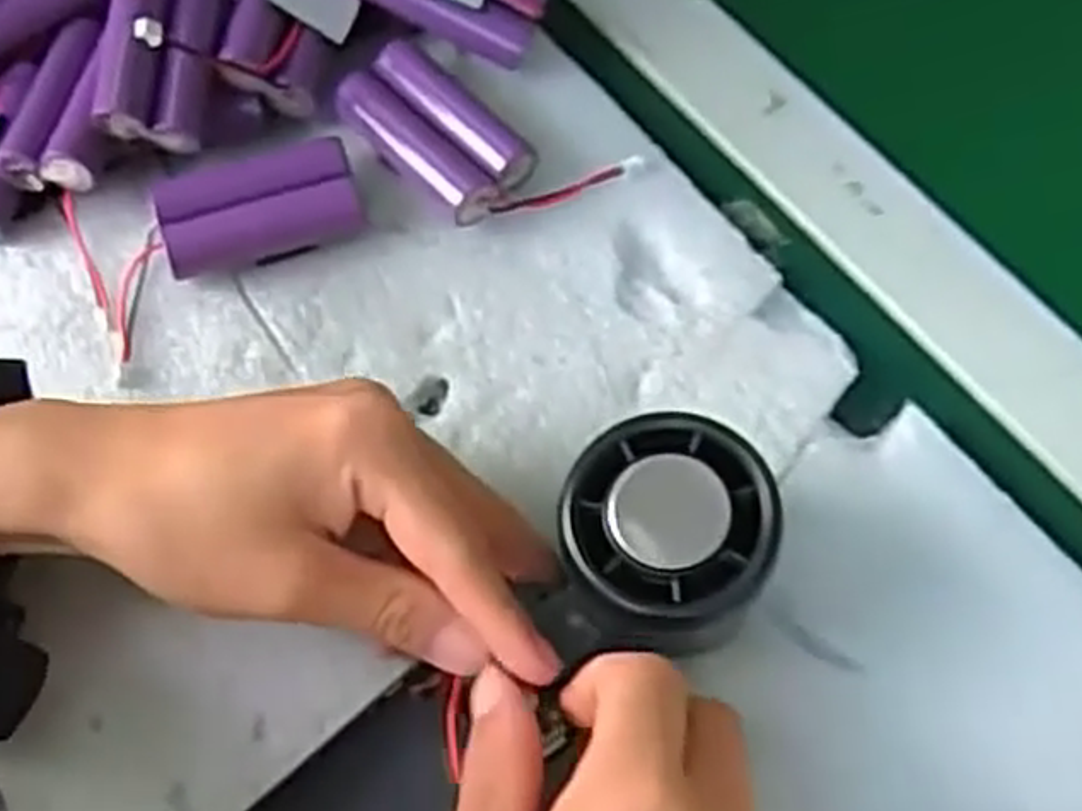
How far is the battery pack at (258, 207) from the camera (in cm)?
42.5
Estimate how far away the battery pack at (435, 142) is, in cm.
43.5
